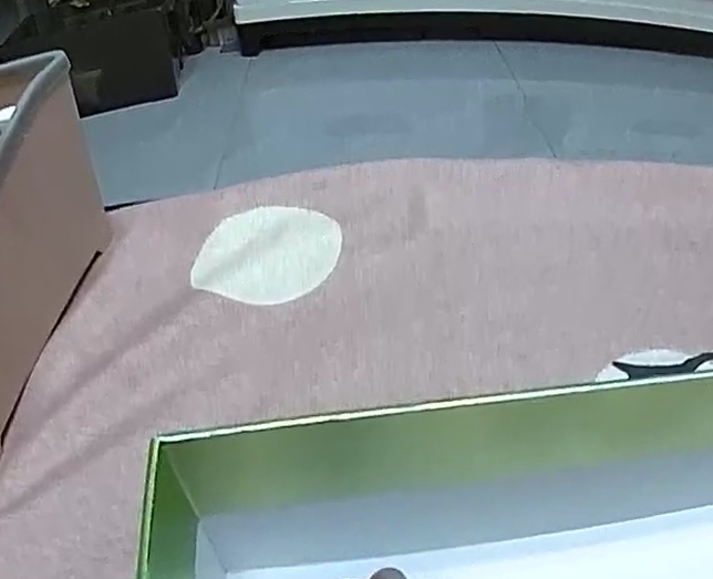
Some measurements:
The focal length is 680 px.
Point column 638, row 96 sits 146.0 cm from the camera.
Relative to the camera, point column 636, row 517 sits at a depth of 20.0 cm.
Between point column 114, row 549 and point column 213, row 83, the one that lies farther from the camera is point column 213, row 83.
